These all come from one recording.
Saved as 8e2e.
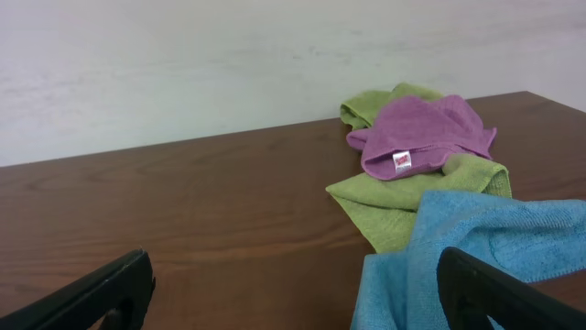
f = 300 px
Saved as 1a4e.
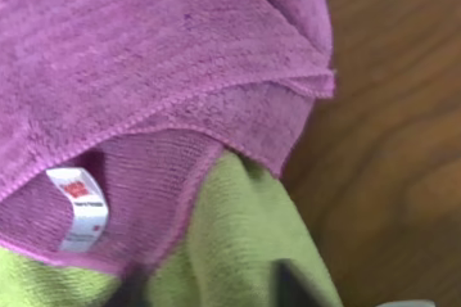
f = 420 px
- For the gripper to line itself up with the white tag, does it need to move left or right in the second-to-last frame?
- right
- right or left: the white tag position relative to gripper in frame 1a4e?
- left
